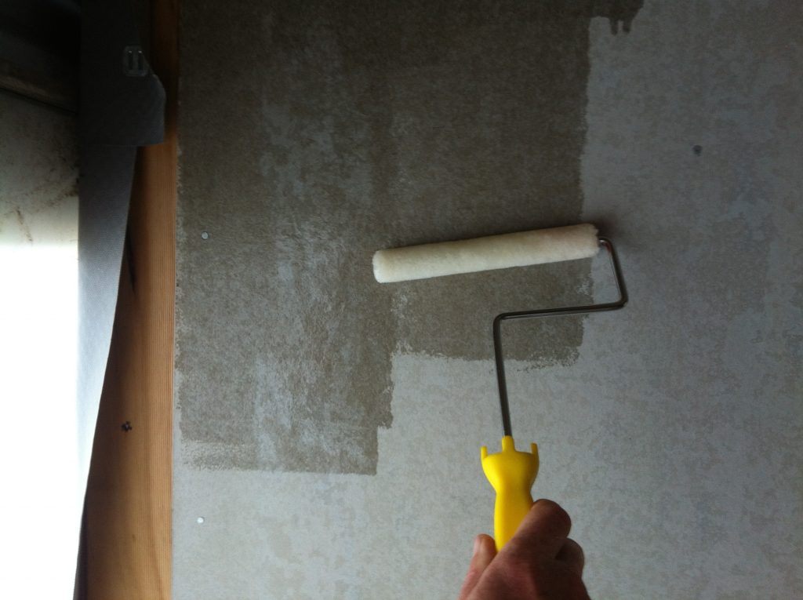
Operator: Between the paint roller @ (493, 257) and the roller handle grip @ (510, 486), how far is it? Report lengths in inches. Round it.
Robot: Around 7 inches.
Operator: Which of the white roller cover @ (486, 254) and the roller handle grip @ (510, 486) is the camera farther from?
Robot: Looks like the white roller cover.
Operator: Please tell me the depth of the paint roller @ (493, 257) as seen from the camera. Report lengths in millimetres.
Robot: About 668 millimetres from the camera.
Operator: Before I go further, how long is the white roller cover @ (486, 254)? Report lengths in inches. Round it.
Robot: Probably 7 inches.
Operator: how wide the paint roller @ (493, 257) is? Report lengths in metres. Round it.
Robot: My estimate is 0.19 metres.
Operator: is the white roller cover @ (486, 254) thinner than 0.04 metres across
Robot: yes
